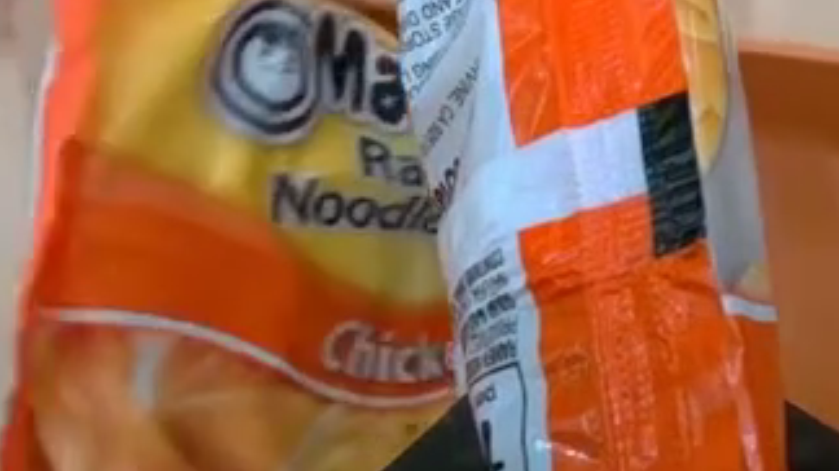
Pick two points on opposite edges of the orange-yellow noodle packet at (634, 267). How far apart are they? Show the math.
Real size ≈ 3.0 cm
Edge pixels: (450, 292), (761, 251)
Size in pixels = √((761 − 450)² + (292 − 251)²) = 314 px
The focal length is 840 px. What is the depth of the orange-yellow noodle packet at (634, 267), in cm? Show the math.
Depth = focal length × real size ÷ size in pixels = 840 × 3.0 ÷ 314 = 8.0 cm
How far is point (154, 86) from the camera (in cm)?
12.2
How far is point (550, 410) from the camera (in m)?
0.074
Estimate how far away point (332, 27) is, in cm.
13.6
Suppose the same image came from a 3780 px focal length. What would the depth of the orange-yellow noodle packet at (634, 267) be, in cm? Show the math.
Depth = focal length × real size ÷ size in pixels = 3780 × 3.0 ÷ 314 = 36.1 cm
